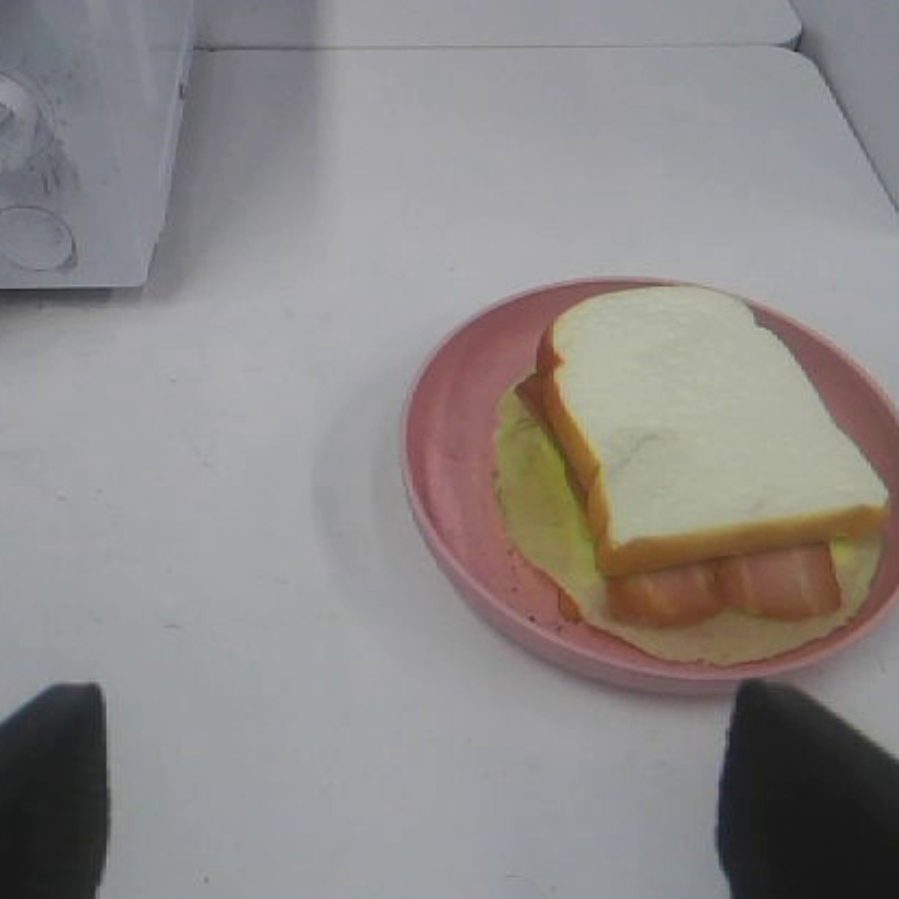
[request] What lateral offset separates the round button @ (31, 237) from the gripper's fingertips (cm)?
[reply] left 16.3
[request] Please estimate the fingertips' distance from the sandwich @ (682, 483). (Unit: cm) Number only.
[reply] 29.4
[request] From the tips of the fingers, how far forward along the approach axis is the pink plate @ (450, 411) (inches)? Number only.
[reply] 13.6
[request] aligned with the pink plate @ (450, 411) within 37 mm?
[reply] No
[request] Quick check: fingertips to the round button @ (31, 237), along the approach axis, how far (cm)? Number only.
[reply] 39.2
